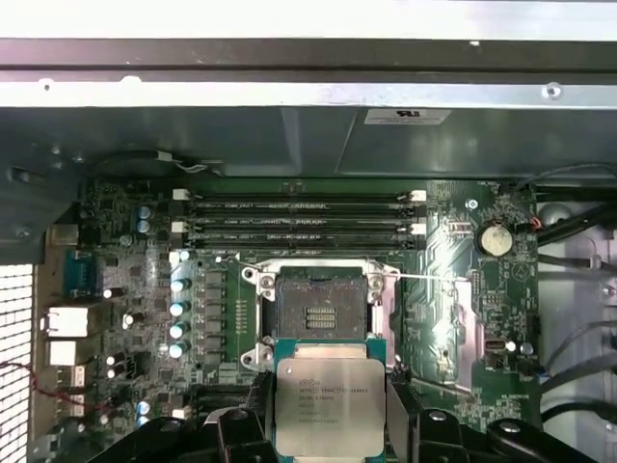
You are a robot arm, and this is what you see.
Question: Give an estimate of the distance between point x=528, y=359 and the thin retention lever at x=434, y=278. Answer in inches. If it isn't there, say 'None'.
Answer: approx 3.2in

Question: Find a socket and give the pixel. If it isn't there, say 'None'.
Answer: x=322, y=316

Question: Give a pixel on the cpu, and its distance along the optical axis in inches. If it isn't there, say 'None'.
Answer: x=330, y=403, 5.9in

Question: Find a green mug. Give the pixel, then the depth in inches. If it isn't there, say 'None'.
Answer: None

